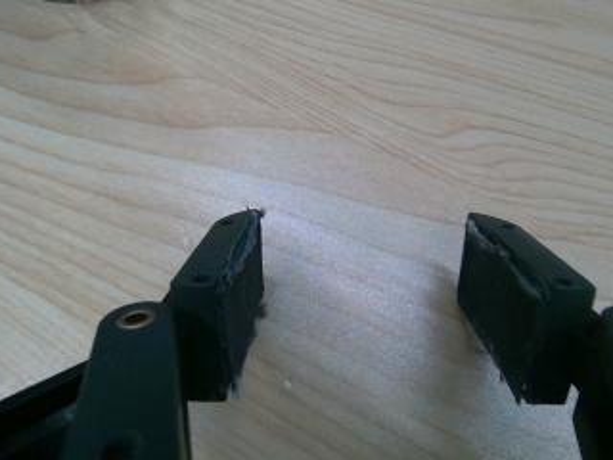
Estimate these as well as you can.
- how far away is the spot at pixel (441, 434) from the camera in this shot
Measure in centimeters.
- 9.1 centimetres.
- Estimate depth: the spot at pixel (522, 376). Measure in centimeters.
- 7.0 centimetres.
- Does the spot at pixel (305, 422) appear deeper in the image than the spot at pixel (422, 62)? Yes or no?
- No.
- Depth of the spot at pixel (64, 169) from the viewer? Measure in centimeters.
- 13.1 centimetres.
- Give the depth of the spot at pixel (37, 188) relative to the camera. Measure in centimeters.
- 12.8 centimetres.
